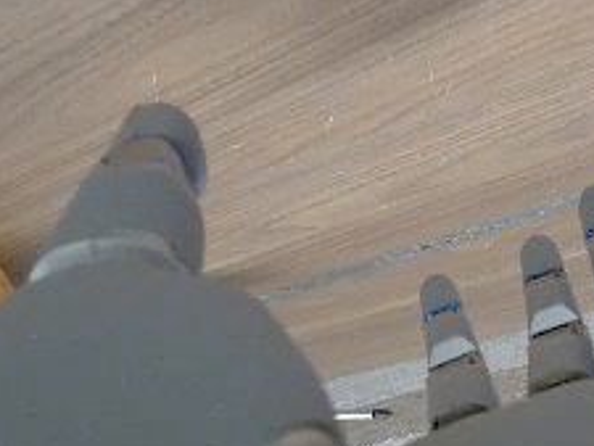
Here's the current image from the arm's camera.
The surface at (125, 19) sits 31.1 cm from the camera.
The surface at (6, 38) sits 32.7 cm from the camera.
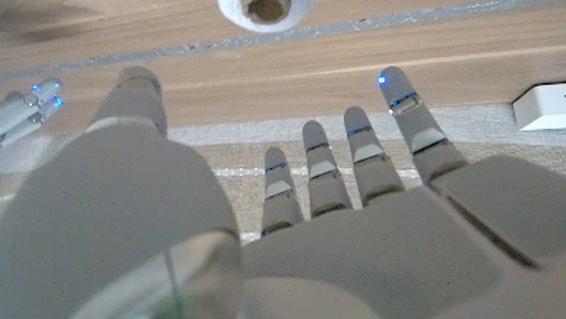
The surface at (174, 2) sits 30.2 cm from the camera.
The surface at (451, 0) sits 30.4 cm from the camera.
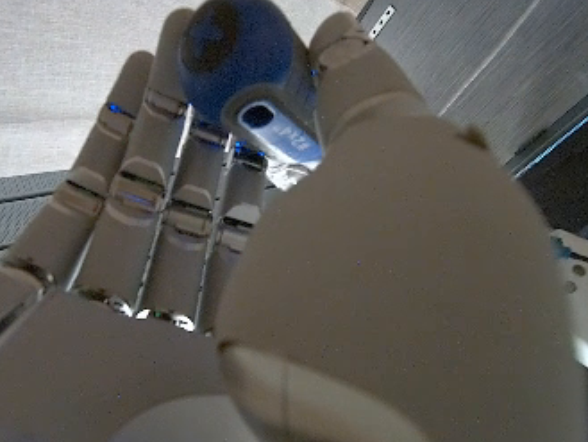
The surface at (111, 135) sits 10.6 cm from the camera.
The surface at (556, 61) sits 167.4 cm from the camera.
